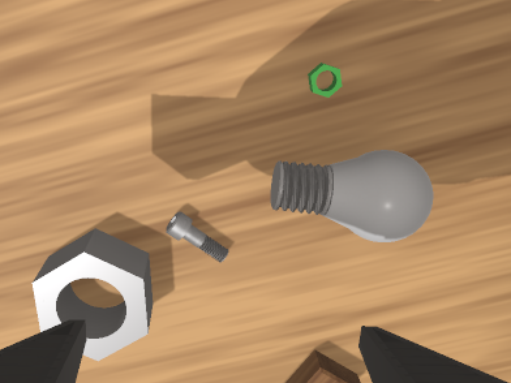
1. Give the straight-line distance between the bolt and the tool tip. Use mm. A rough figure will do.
59 mm
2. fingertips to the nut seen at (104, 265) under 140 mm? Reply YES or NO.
YES
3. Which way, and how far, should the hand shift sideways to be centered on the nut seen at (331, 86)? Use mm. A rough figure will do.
Right by 39 mm
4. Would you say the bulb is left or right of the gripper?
Right
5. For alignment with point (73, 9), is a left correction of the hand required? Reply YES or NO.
YES
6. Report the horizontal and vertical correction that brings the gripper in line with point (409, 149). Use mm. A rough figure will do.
Right by 69 mm and up by 32 mm
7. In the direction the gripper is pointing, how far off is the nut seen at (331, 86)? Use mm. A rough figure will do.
62 mm
